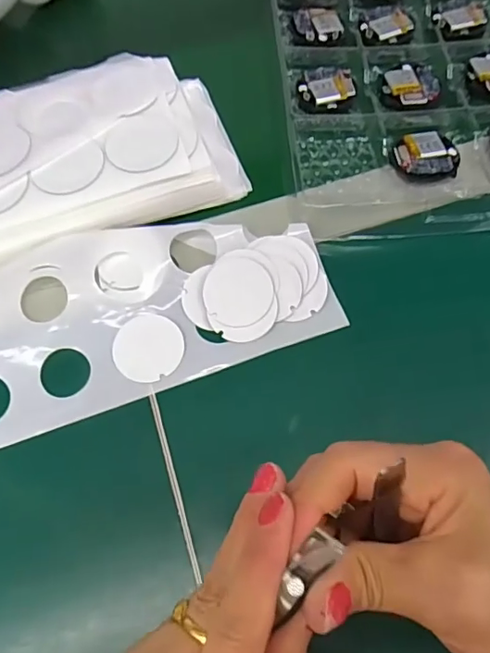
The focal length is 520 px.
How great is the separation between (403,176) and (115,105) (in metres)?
0.188

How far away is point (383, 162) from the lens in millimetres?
337

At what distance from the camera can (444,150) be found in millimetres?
336

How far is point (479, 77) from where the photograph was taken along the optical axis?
1.194ft

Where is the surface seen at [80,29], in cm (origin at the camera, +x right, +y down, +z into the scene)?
(-14.7, -26.5, 46.4)

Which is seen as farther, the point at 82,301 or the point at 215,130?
the point at 215,130

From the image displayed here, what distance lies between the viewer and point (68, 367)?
29.5 centimetres

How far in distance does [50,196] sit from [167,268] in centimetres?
8.1

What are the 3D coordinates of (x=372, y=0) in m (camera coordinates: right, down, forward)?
(0.101, -0.258, 0.413)

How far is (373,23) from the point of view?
39.7cm

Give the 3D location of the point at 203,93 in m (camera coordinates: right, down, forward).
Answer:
(-0.031, -0.172, 0.384)

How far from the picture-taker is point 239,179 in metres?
0.353

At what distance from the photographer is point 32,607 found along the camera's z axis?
41.2 centimetres

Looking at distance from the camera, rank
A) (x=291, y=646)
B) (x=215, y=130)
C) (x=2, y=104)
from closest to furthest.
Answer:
(x=291, y=646)
(x=2, y=104)
(x=215, y=130)

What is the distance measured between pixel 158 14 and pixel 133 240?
1.003 ft

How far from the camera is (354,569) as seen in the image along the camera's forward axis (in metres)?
0.160

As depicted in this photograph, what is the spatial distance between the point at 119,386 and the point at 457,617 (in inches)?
7.88

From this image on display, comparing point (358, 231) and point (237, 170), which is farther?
point (237, 170)

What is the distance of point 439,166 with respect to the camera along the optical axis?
0.329 meters

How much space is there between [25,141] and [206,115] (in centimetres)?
12.7

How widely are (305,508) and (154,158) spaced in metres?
0.228

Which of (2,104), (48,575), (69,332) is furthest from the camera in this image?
(48,575)
